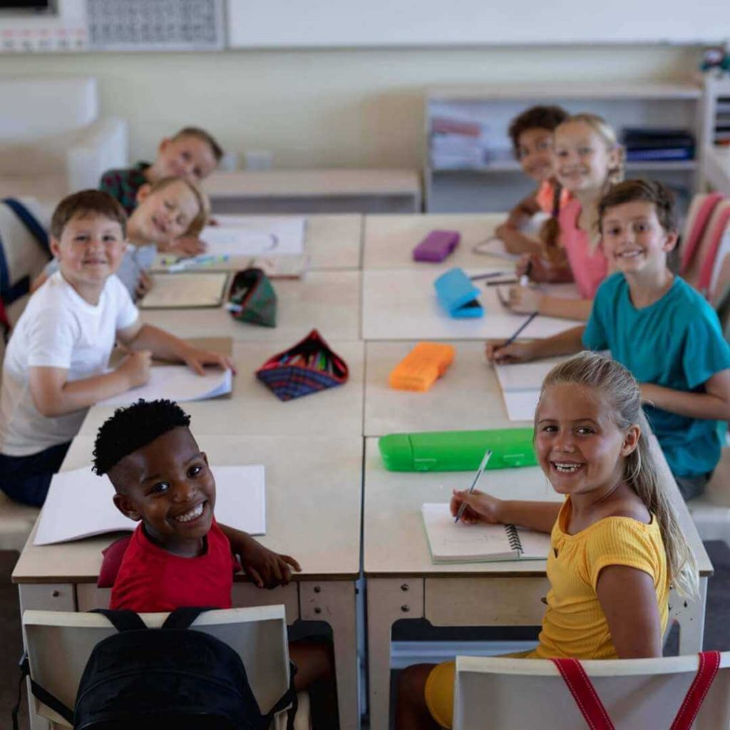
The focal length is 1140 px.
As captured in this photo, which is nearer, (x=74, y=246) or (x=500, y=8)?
(x=74, y=246)

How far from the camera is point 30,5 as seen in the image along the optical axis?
5.31 meters

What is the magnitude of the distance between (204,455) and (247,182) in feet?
11.6

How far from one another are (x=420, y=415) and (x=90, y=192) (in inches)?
36.4

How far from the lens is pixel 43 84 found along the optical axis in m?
5.25

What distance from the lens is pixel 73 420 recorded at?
103 inches

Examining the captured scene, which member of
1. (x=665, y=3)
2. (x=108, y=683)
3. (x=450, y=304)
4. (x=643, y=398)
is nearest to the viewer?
(x=108, y=683)

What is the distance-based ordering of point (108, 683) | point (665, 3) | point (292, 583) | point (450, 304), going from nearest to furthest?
1. point (108, 683)
2. point (292, 583)
3. point (450, 304)
4. point (665, 3)

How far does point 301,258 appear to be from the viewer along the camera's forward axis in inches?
133

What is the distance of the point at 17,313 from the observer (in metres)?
3.34

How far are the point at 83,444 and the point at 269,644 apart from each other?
83 centimetres

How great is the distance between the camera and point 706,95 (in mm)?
5176

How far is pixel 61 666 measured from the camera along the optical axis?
1.63 metres

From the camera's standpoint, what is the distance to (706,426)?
2.45m

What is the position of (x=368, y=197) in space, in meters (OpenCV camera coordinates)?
(0.01, -0.76, 5.20)

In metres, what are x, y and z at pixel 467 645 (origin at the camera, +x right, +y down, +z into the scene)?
(0.23, 0.63, 2.58)

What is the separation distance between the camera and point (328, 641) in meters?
2.03

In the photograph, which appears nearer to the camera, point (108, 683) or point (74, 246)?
point (108, 683)

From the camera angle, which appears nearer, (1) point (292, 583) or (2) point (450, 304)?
(1) point (292, 583)

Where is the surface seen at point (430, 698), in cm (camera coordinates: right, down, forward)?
(11, 55, 189)

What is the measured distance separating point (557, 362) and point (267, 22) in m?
3.21

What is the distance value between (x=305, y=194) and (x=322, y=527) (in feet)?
10.7

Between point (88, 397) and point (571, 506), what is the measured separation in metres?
1.12
